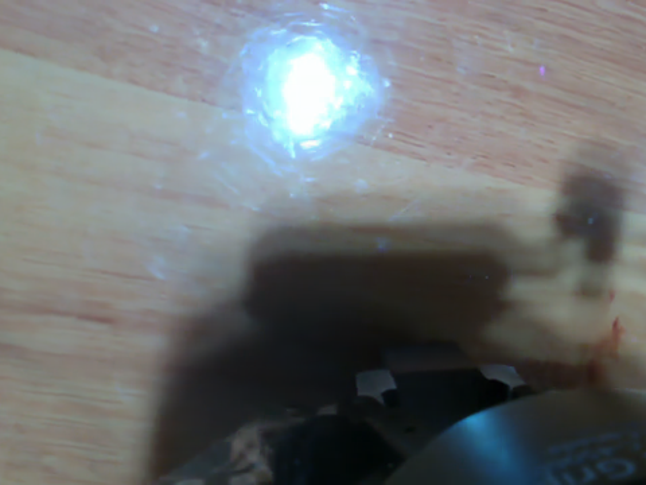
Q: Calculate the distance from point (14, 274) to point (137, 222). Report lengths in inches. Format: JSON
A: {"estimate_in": 1.9}
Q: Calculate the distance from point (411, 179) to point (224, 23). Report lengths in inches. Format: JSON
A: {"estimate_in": 3.3}
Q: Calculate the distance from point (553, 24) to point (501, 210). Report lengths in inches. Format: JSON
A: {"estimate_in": 2.7}
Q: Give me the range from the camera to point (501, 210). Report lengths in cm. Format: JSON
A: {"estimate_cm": 22.4}
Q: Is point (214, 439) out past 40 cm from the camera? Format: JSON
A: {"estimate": false}
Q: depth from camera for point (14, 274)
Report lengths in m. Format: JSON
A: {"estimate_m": 0.218}
